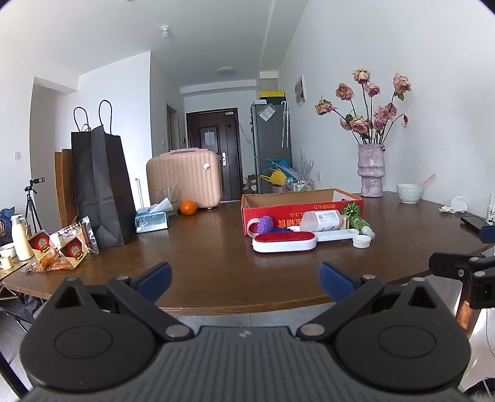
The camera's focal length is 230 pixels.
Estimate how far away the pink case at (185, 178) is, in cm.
94.5
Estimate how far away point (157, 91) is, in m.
3.058
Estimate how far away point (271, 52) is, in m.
2.944
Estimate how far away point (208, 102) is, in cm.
484.6
